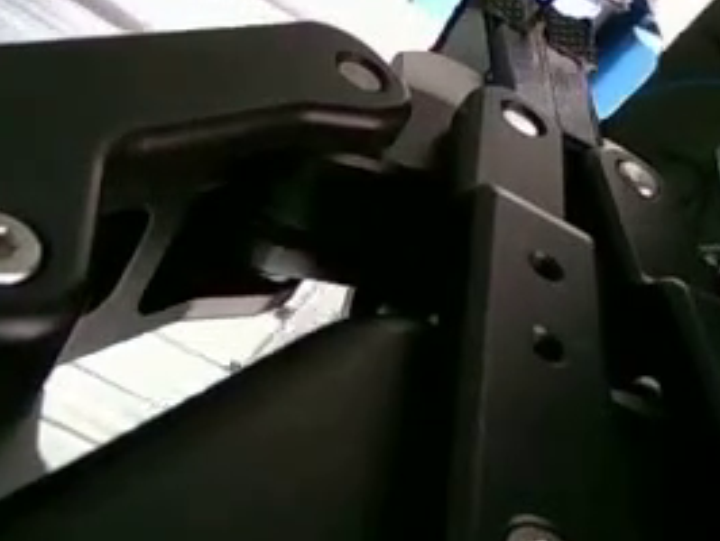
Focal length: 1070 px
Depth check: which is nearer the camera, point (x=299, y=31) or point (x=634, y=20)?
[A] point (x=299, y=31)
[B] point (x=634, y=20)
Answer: [A] point (x=299, y=31)
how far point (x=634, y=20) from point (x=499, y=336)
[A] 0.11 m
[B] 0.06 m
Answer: [A] 0.11 m
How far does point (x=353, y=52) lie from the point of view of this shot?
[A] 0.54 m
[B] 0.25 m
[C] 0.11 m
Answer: [C] 0.11 m
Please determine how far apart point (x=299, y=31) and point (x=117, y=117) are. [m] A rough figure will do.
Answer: 0.03 m.
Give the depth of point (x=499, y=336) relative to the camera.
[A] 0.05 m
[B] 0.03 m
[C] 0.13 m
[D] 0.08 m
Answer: [D] 0.08 m
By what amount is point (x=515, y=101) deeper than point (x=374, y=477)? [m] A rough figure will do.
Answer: 0.04 m.
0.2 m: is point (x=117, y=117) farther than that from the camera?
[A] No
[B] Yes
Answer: [A] No
